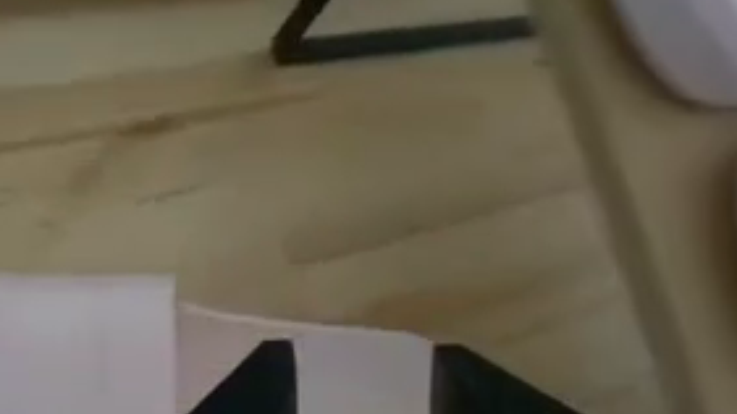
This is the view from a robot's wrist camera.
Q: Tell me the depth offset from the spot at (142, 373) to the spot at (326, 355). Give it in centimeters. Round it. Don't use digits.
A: seven centimetres
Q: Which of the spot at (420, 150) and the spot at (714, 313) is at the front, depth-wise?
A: the spot at (714, 313)
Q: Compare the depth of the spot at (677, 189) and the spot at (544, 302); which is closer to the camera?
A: the spot at (677, 189)
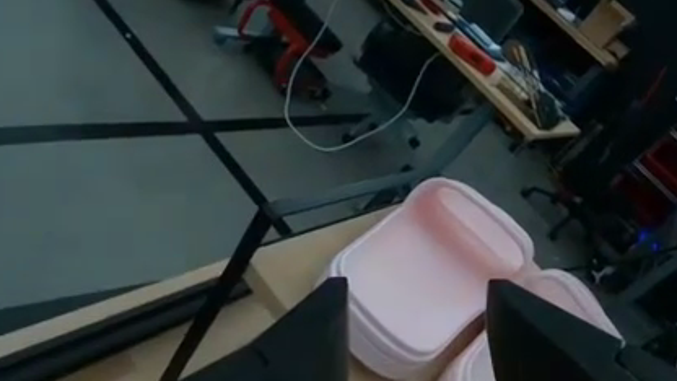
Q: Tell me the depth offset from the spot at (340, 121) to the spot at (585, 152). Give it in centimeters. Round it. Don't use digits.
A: one hundred six centimetres
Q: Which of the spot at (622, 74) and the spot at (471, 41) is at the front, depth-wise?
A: the spot at (471, 41)
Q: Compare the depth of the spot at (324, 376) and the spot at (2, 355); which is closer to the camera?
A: the spot at (324, 376)
